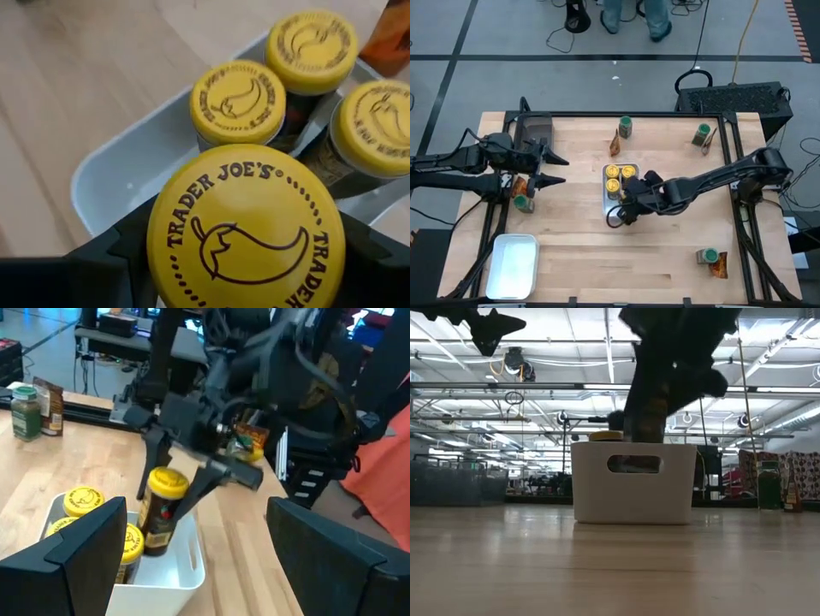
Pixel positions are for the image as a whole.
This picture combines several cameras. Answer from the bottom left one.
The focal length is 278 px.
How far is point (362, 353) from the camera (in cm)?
158.2
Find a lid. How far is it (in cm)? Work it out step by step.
Position in the image: (168, 482)
Edges: (149, 476), (186, 490)
Size in pixels = √((186 − 149)² + (490 − 476)²) = 40 px
Physical size ≈ 4.4 cm
Depth = focal length × physical size / size in pixels = 278 × 4.4 / 40 = 30.6 cm
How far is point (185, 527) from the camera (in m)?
0.41
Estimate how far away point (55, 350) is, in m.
3.53
